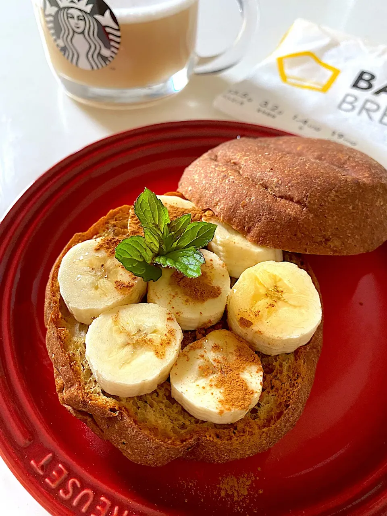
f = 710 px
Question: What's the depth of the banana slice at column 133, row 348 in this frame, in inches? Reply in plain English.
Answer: The banana slice at column 133, row 348 sits about 9.7 inches away.

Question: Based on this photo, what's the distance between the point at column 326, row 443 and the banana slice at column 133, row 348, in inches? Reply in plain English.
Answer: approx 3.3 inches

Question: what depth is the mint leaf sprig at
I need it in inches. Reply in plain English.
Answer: Approximately 10.5 inches.

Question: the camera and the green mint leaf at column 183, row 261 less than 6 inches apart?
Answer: No

